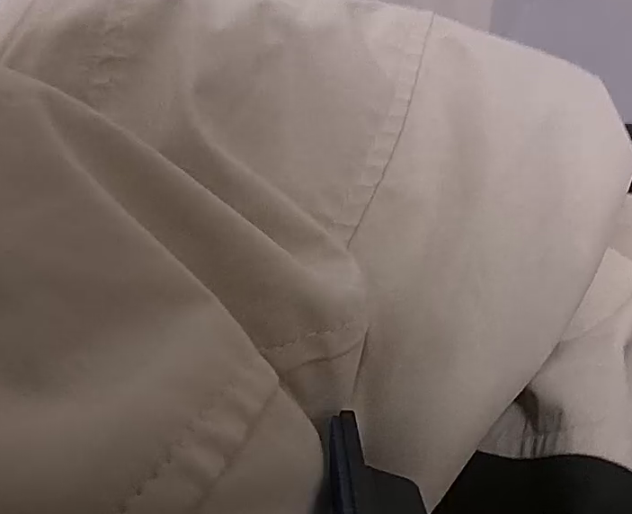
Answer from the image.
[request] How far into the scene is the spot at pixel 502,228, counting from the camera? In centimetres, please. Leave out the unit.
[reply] 12.9
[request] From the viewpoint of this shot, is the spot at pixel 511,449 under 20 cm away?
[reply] yes
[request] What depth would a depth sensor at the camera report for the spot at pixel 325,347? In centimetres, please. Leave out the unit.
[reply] 10.2
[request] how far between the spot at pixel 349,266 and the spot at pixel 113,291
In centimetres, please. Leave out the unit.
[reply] 5.1
